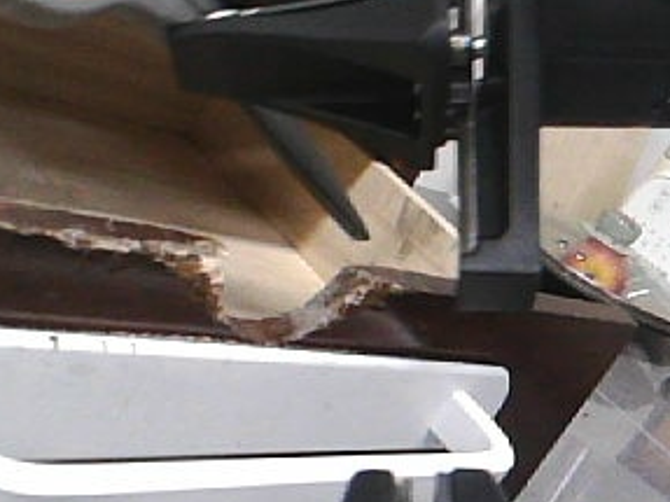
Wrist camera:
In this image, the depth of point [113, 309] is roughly 9.8 inches.
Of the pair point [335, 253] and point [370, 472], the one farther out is point [335, 253].
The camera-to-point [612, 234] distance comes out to 48.9 inches.
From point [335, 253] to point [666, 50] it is 9.8 inches.
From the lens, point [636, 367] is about 41.4 inches away.
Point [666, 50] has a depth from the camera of 10.2 inches.
